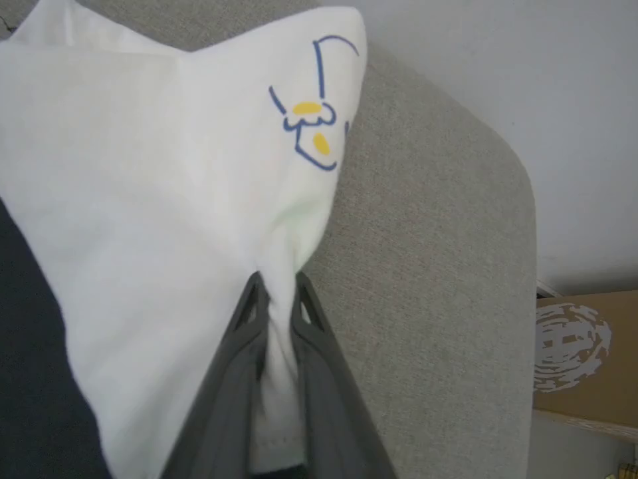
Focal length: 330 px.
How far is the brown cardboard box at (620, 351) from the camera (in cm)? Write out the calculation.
Actual span: about 25.2 cm
Edges: (620, 293), (620, 436)
Span in the image = 436 - 293 = 143 px
Distance = focal length * actual span / span in the image = 330 * 25.2 / 143 = 58.2 cm
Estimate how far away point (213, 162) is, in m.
0.135
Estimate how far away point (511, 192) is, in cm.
31.7
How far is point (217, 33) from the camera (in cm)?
20.7
